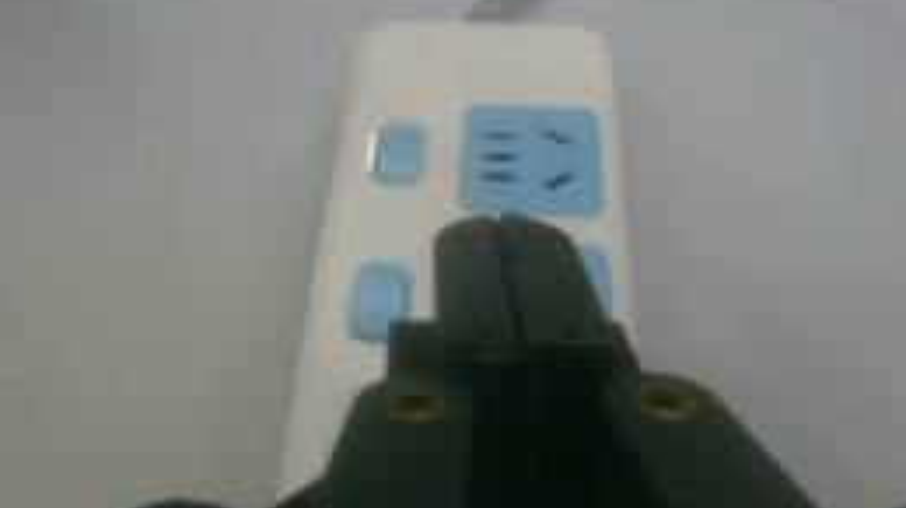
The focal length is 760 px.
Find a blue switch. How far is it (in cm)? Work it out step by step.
Pixel: (383, 299)
Endpoints: (351, 301), (407, 301)
Span in pixels = 407 - 351 = 56 px
Actual span: about 1.2 cm
Depth = focal length * actual span / span in pixels = 760 * 1.2 / 56 = 16.3 cm
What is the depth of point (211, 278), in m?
0.20
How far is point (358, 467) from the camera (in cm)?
6.3
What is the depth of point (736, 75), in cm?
24.4
